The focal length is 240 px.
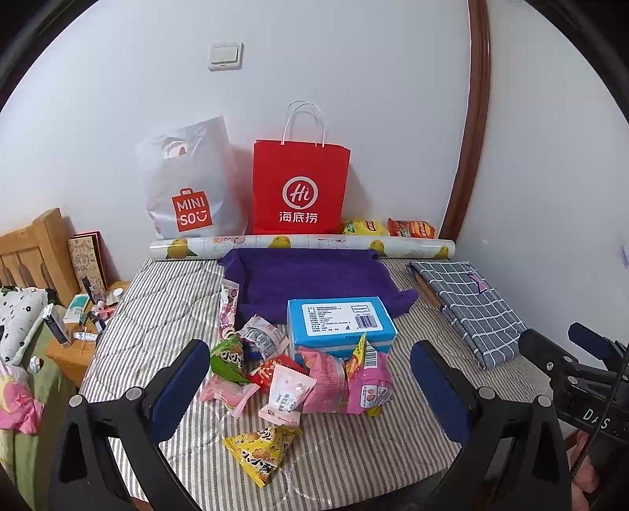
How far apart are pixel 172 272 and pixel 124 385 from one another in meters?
0.30

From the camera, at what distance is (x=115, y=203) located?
562 mm

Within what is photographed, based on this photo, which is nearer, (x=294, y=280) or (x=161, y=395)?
(x=161, y=395)

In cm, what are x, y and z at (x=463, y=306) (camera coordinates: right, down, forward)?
(33.4, 7.3, 44.9)

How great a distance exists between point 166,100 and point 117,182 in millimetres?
293

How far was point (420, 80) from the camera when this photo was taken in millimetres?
505

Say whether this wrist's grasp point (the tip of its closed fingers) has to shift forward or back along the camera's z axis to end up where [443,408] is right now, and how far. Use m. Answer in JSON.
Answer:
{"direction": "back", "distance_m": 0.061}

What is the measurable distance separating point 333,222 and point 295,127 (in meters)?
0.28

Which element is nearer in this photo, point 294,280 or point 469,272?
point 294,280

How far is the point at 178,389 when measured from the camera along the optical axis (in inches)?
2.87

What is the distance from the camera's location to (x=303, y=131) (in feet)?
1.89

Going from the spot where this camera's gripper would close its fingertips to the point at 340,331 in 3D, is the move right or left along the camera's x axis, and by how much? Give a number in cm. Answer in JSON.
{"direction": "right", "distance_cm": 4.2}

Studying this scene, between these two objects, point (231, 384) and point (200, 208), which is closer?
point (231, 384)

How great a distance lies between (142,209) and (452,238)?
108.6 cm

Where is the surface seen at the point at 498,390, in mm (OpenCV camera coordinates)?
(344, 213, 303)

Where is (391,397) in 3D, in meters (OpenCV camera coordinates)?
(0.118, 0.180, 0.305)

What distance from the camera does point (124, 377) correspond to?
0.26 m

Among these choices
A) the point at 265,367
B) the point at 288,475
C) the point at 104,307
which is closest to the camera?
the point at 288,475

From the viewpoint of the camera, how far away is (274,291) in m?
0.48

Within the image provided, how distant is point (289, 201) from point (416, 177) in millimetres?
448

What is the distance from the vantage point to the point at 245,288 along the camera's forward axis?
470mm

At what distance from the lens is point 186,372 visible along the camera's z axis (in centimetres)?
8.1

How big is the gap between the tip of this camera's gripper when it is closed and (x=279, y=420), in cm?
19.5

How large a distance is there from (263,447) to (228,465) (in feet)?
0.22

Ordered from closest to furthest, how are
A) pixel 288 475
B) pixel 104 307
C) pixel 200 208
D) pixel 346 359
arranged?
pixel 288 475 → pixel 346 359 → pixel 200 208 → pixel 104 307

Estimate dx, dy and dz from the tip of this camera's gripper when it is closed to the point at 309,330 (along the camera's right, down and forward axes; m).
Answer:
(-0.001, 0.044, 0.199)

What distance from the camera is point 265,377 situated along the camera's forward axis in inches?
11.63
